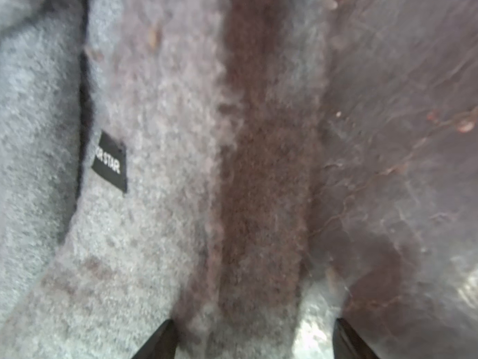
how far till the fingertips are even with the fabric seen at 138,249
1.2 centimeters
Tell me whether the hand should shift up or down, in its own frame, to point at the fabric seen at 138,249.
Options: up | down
up
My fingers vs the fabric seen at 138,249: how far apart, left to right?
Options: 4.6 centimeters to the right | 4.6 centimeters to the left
4.6 centimeters to the left
